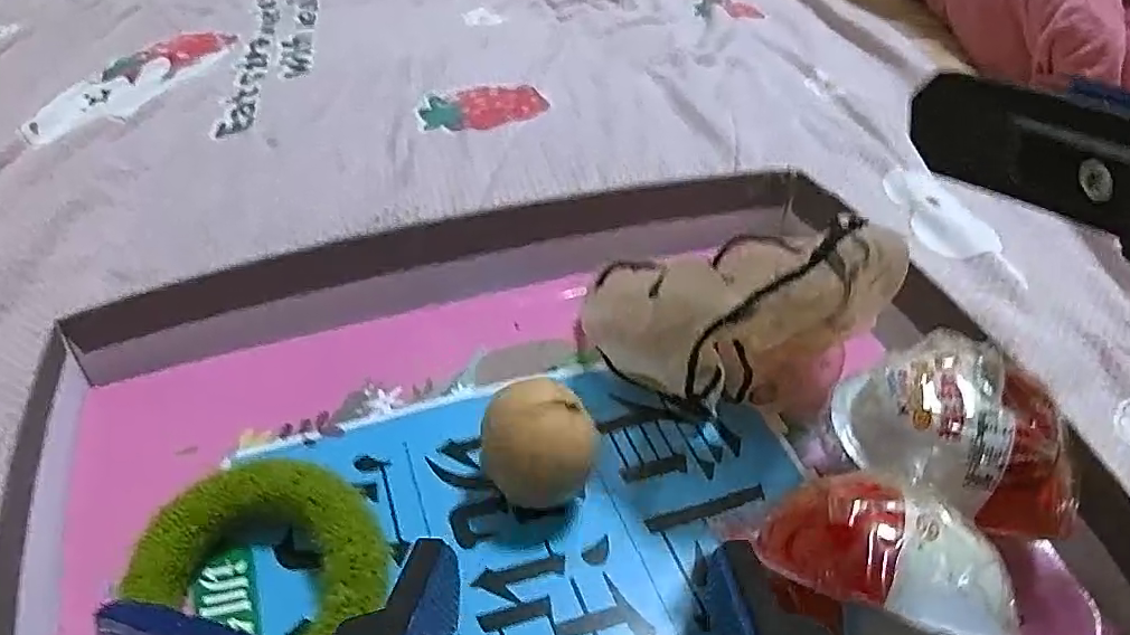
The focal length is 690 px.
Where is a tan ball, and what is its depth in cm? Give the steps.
Location: (539, 439)
Edge pixels: (540, 375), (540, 512)
Size in pixels = 512 - 375 = 137 px
Physical size ~ 3.6 cm
Distance from the camera = focal length * physical size / size in pixels = 690 * 3.6 / 137 = 18.1 cm
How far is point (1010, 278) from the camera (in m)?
0.275
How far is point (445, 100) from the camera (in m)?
0.368
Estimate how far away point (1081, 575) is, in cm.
16.7
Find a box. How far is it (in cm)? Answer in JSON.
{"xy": [40, 418], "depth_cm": 17.1}
